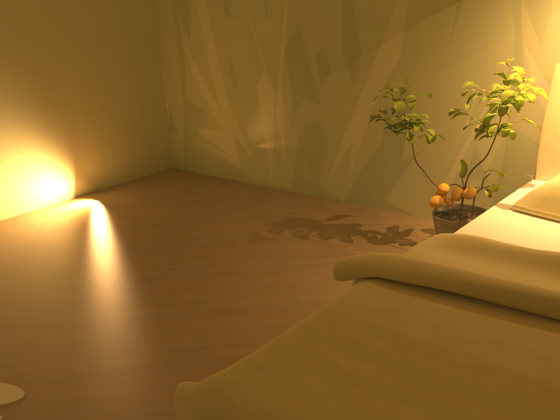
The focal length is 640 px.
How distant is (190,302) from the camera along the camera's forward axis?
2811mm

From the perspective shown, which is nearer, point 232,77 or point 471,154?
point 471,154

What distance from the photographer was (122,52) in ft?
14.6

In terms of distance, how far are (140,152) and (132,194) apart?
1.56 feet

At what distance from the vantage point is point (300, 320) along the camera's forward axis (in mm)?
2612

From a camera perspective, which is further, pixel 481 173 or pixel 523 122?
pixel 481 173

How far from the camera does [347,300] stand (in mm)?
1836

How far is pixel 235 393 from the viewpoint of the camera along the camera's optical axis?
144 centimetres

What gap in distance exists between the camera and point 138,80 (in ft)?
15.1

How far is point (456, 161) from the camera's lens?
3443 mm

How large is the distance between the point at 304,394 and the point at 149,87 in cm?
366

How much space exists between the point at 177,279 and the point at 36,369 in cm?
84

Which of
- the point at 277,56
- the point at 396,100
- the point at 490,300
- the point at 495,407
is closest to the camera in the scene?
the point at 495,407

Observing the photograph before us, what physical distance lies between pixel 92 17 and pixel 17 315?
227 cm

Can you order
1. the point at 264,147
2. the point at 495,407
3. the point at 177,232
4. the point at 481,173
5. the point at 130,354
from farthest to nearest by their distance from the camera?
the point at 264,147 → the point at 177,232 → the point at 481,173 → the point at 130,354 → the point at 495,407

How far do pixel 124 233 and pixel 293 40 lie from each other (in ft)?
5.04

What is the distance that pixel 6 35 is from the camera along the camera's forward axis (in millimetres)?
3813

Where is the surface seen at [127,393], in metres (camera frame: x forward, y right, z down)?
(2.19, -0.52, 0.63)

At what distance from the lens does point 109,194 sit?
4.41m

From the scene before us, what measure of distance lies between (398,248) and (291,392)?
6.34ft

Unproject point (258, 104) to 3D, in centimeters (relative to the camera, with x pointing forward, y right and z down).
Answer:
(423, -14, -69)

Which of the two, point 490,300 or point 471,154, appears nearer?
point 490,300

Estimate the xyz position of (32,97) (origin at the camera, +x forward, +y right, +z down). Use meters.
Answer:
(4.01, -1.55, -0.71)
